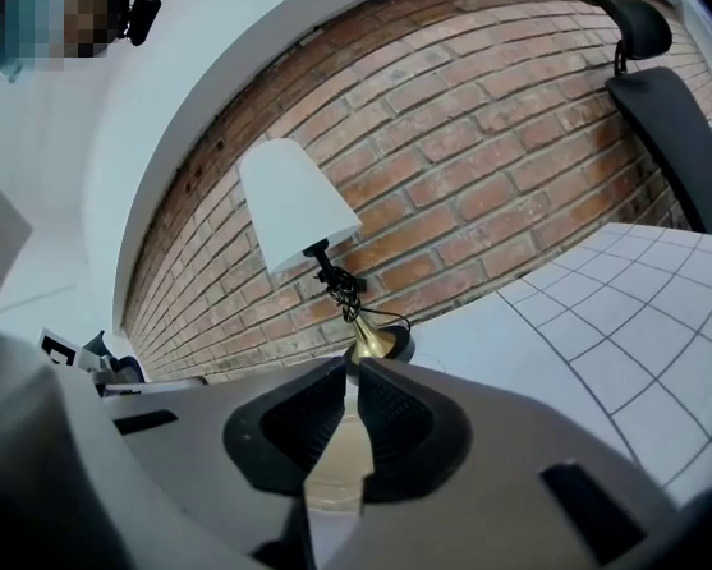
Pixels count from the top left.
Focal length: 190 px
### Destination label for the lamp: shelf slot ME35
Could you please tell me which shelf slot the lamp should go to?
The lamp should go to shelf slot ME35.

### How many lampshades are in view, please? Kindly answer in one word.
One

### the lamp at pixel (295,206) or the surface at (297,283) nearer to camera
the lamp at pixel (295,206)

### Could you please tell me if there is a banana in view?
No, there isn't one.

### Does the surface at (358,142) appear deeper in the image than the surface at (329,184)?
yes

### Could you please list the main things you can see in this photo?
I can see a lamp with a white shade, a brick wall, a white surface partly marked with a grid, part of a black chair, and the gripper's jaws.

